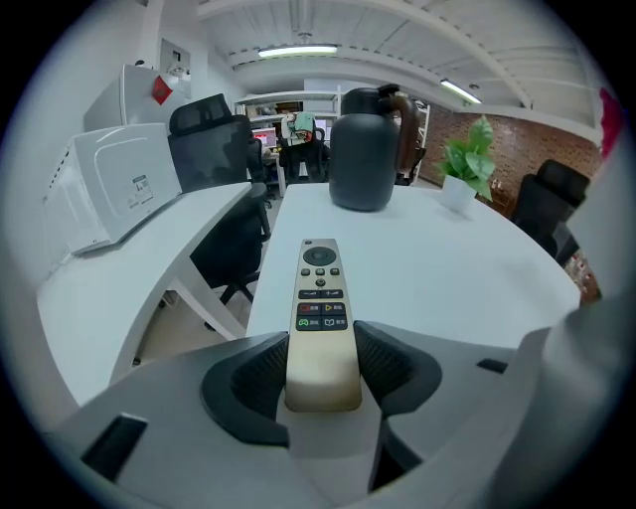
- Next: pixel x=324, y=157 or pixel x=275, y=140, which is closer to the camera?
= pixel x=324, y=157
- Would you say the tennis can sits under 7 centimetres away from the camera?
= tennis can not visible
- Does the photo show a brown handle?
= yes
